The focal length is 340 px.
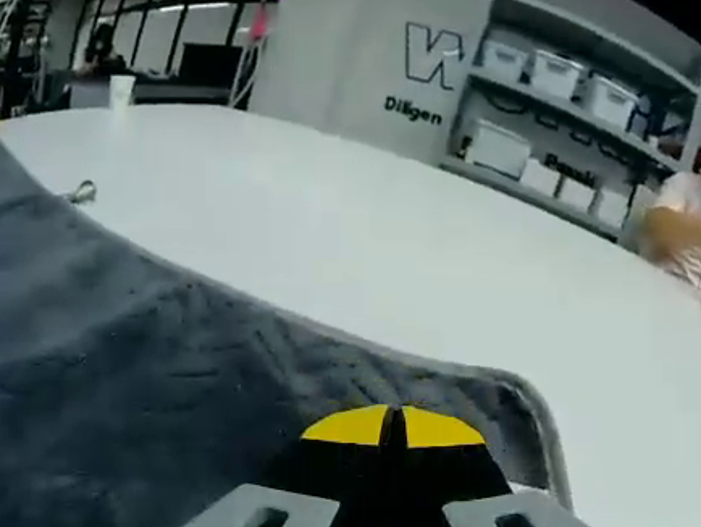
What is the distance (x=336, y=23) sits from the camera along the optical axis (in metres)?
2.188

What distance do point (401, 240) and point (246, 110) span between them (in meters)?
2.855

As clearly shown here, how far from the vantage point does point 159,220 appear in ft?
0.739

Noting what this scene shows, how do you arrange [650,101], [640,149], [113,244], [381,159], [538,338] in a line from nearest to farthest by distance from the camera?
1. [113,244]
2. [538,338]
3. [381,159]
4. [640,149]
5. [650,101]

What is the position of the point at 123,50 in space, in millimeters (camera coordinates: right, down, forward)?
(-3711, -3255, 3728)

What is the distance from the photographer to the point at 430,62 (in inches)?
88.37

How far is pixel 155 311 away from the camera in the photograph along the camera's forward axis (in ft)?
0.474

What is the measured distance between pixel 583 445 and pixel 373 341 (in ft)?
0.404

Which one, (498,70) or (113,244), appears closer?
(113,244)

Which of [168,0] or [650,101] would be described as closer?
[650,101]

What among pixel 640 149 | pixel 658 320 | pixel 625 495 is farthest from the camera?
pixel 640 149

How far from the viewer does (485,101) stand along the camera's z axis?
2.197 m

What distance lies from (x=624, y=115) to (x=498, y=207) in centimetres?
167.1

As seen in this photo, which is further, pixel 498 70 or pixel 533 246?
pixel 498 70

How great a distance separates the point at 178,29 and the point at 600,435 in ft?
17.118

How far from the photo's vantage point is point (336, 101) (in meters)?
2.584

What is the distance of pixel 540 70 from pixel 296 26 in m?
1.914

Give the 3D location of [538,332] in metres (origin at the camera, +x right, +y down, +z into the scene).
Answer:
(0.135, 0.051, 0.219)

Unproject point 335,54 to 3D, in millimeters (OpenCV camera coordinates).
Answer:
(-153, -1607, 2288)

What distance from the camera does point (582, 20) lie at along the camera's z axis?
125.7 centimetres

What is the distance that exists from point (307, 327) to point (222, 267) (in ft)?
0.222

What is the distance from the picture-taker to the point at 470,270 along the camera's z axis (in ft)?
0.954

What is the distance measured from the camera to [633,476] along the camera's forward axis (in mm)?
101
